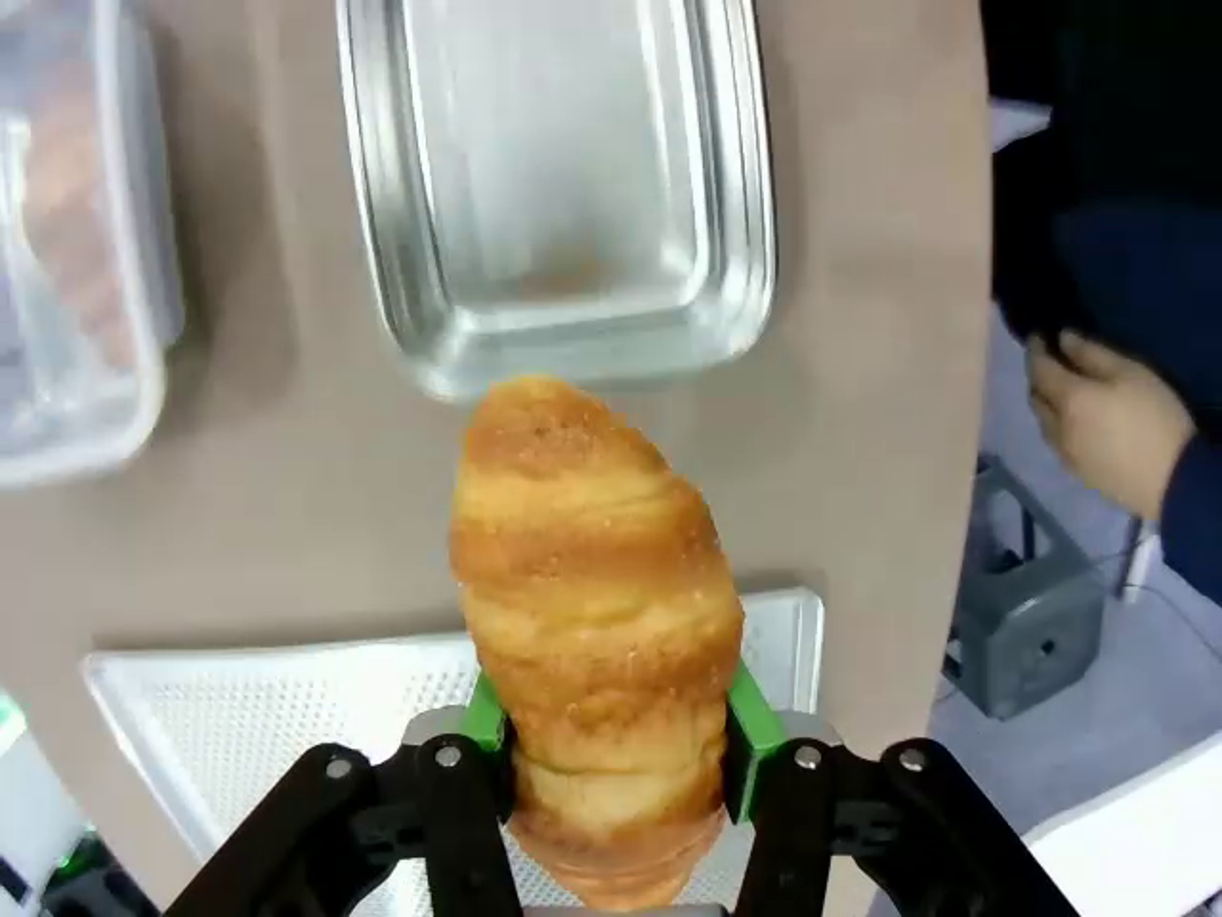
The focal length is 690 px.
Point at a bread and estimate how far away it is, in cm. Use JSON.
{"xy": [600, 600], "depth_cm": 10.3}
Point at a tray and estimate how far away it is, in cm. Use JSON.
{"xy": [562, 167], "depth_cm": 24.7}
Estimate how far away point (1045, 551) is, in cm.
108.5
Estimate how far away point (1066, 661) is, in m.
1.009
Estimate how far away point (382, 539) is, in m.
0.298
